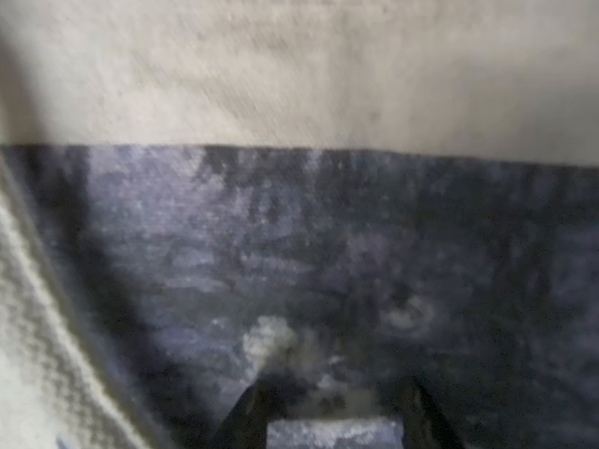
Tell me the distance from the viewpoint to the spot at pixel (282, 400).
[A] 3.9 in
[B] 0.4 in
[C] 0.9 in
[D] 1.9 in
A
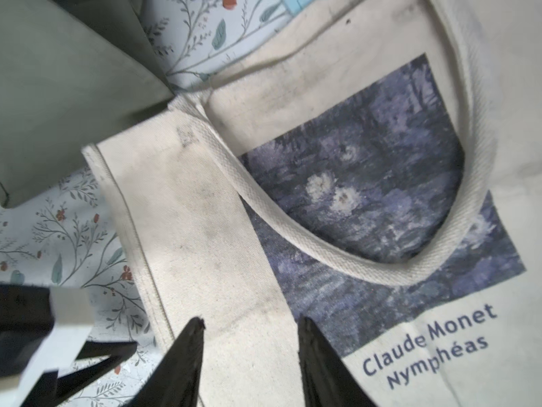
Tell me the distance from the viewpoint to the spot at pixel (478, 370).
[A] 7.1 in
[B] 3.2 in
A
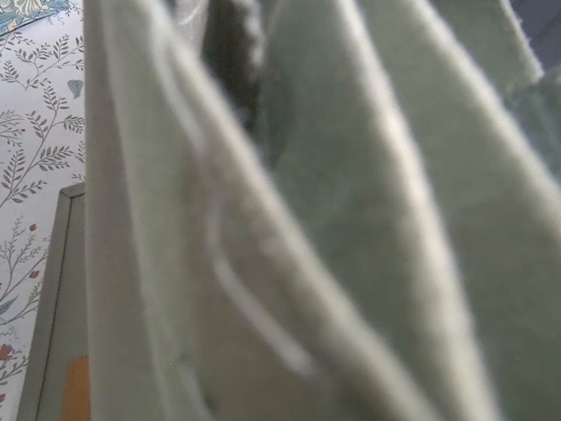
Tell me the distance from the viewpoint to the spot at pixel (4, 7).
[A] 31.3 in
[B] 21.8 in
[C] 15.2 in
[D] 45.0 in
C
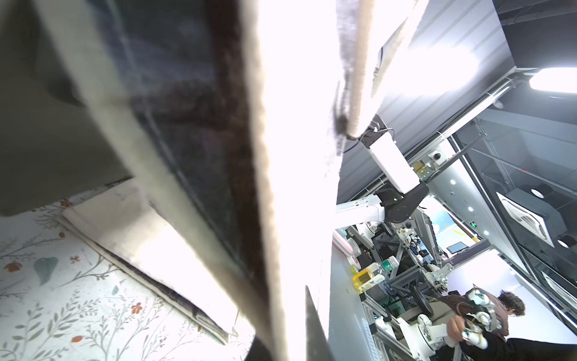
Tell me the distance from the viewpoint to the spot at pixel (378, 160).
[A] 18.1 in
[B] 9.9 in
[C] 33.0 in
A
